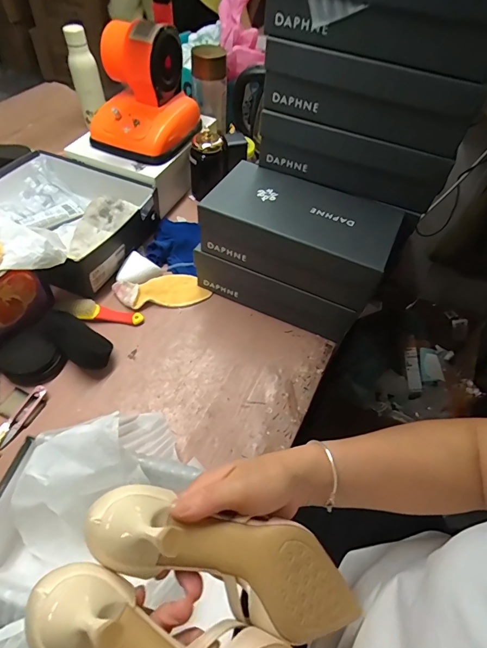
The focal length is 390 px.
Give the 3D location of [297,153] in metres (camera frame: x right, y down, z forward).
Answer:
(0.088, -0.281, 0.640)

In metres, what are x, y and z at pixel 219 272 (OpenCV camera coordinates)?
(-0.043, -0.093, 0.698)

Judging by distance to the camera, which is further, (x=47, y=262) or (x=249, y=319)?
(x=249, y=319)

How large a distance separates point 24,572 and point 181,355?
353 mm

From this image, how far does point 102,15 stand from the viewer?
2.214 meters

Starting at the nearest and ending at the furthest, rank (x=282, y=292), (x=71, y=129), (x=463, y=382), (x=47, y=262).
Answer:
(x=47, y=262), (x=282, y=292), (x=463, y=382), (x=71, y=129)

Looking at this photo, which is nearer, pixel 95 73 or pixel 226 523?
pixel 226 523

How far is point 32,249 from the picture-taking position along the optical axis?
0.573 metres

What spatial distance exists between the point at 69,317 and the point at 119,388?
15.2 cm

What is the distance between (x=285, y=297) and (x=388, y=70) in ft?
1.146

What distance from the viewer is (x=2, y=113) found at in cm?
108.8

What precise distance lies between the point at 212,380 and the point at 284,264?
0.731 ft

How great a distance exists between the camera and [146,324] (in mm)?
699

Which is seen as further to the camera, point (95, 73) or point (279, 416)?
point (95, 73)

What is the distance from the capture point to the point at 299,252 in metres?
0.588

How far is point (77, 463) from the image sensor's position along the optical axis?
0.411 meters

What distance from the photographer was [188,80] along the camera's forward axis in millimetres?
993

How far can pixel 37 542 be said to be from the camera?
0.471 metres

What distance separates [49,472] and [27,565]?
13.9 centimetres

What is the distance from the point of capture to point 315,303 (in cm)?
64.7

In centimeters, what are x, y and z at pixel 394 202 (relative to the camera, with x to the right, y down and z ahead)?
(25.0, -20.1, 64.2)

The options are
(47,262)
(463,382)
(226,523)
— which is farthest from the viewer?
(463,382)

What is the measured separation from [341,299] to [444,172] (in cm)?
24.5
